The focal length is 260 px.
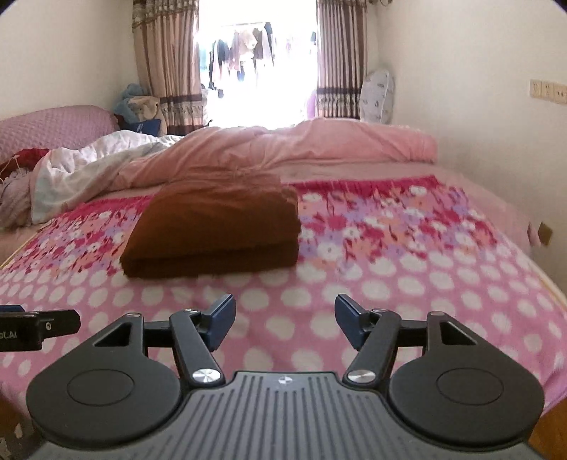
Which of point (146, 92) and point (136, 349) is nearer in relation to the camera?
point (136, 349)

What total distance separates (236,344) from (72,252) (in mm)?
471

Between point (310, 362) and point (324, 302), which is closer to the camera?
point (310, 362)

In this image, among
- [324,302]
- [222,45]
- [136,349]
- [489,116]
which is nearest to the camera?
[136,349]

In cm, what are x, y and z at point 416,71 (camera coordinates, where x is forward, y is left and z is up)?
(169.1, -109.2, 137.6)

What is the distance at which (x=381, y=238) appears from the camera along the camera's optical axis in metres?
0.47

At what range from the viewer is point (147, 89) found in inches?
87.77

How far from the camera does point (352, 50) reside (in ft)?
7.04

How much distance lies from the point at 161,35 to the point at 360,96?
214.4 centimetres

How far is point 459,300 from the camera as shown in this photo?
31.0 cm

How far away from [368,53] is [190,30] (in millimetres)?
1830

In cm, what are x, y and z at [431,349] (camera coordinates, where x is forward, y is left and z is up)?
(6.2, -4.1, -3.2)

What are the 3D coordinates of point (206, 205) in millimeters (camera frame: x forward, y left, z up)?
(372, 114, 45)

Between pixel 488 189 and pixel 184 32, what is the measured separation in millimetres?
2846

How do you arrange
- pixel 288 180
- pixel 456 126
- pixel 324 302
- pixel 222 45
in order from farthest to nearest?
pixel 222 45 > pixel 456 126 > pixel 288 180 > pixel 324 302

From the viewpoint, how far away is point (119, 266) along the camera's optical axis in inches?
16.50

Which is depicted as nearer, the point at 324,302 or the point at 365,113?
the point at 324,302

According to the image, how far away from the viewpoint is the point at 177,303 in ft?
1.10

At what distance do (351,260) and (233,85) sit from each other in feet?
10.59

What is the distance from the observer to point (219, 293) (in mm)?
354

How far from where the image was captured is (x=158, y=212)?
37.8 cm

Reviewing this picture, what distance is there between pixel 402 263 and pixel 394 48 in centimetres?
254.1

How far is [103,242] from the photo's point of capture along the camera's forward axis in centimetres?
49.4
